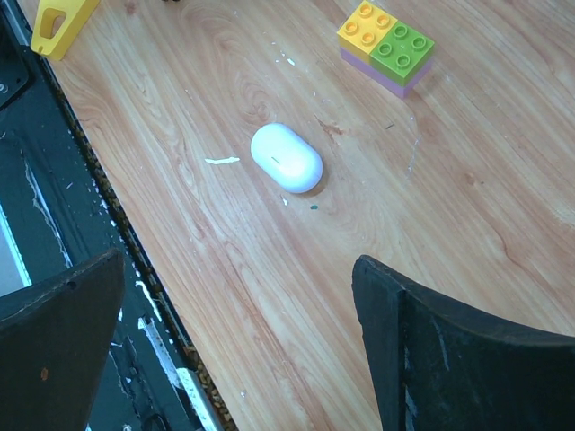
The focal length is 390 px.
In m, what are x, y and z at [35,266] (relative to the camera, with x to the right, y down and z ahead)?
(-0.265, 0.053, 0.381)

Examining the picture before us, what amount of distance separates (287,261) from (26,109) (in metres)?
0.351

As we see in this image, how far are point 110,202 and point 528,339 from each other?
381mm

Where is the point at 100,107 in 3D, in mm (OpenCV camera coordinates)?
(-198, -114, 388)

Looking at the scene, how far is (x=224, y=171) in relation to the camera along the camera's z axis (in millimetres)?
345

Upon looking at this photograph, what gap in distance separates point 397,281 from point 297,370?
22.3 centimetres

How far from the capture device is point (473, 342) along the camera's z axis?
70mm

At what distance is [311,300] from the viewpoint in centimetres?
31.3

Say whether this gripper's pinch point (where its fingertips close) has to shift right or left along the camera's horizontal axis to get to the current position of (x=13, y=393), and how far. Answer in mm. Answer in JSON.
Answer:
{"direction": "left", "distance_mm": 38}

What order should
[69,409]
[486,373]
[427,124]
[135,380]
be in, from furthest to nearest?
1. [135,380]
2. [427,124]
3. [69,409]
4. [486,373]

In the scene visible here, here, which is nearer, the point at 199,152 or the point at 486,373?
the point at 486,373

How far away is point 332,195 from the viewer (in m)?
0.319

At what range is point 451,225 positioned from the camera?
0.969 ft

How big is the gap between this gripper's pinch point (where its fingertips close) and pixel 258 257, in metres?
0.180

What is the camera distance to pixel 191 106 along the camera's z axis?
0.361 m

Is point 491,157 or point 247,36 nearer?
point 491,157

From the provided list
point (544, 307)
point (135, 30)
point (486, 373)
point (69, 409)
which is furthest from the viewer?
point (135, 30)

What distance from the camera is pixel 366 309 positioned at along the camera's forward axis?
0.436ft

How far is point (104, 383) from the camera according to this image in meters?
0.343

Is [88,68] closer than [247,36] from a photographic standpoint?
No

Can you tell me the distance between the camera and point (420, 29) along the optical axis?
318 mm

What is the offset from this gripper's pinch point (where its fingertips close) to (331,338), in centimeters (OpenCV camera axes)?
(5.3, 7.9, 15.7)

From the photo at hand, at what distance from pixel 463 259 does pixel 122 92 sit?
1.148 ft

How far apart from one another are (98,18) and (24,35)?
0.352ft

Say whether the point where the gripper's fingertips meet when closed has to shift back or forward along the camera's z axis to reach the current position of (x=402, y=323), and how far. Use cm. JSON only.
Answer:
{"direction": "back", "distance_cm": 4.7}

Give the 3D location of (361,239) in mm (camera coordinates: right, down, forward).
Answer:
(57, 19, 309)

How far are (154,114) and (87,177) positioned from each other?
0.098 metres
